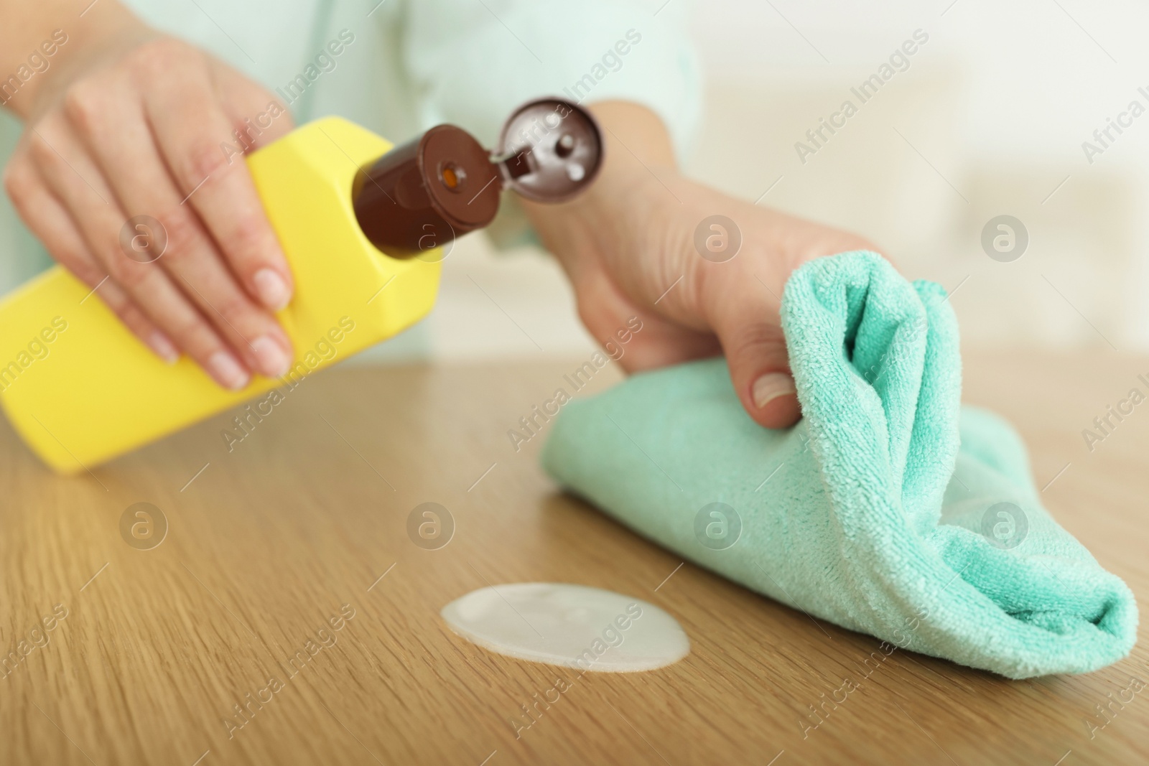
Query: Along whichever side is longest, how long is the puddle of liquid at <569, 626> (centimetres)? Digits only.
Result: 7.4
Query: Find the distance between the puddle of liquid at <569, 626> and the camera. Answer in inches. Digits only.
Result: 14.6
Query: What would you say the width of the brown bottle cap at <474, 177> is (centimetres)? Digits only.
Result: 3.4
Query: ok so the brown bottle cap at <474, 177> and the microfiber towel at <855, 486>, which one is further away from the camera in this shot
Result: brown bottle cap
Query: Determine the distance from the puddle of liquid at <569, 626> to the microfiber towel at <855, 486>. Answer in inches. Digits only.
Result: 3.8
